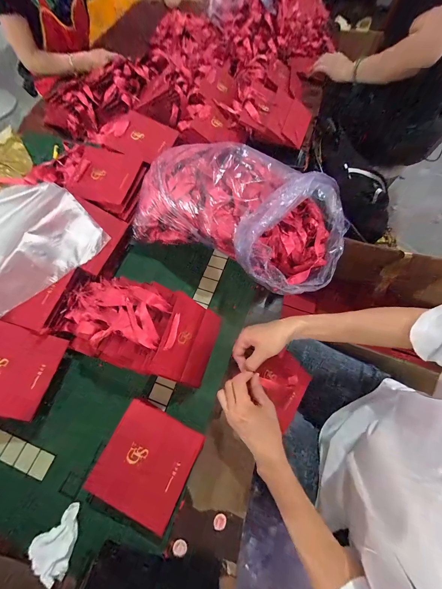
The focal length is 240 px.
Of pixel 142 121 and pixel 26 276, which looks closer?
pixel 26 276

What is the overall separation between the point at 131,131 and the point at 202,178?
30.2 centimetres

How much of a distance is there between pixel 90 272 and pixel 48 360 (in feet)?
0.591

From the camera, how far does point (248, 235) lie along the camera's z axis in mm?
441

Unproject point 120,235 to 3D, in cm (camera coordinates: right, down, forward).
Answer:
(-22.5, -13.3, 53.9)

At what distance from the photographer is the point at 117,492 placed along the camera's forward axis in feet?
1.223

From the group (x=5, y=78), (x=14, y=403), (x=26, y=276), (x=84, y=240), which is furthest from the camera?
(x=5, y=78)

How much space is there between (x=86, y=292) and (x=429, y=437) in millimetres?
553

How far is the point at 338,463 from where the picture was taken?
1.368ft

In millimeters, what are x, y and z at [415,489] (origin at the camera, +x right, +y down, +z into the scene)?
(192, 193, 238)

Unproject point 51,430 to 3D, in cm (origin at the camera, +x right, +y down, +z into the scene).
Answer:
(-31.1, 24.9, 44.3)

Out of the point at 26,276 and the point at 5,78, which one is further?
the point at 5,78

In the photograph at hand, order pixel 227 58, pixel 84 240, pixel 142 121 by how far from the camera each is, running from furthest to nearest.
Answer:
pixel 227 58 > pixel 142 121 > pixel 84 240

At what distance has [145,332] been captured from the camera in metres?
0.381

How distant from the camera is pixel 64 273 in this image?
47.7cm

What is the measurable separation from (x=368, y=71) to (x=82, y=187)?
37.44 inches

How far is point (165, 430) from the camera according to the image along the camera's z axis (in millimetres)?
410

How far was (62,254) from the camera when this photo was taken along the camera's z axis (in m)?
0.481

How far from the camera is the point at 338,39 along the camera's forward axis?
3.670 feet

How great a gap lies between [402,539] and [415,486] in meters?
0.048

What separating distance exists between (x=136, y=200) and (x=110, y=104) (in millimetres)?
425

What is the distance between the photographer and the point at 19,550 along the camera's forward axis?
14.44 inches
